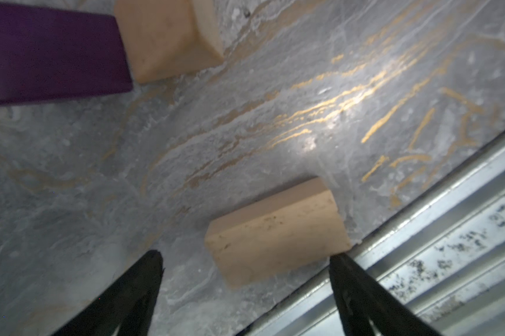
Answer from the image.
### How far are the tips of the gripper jaws from the plain block near x=276, y=231?
About 2.4 centimetres.

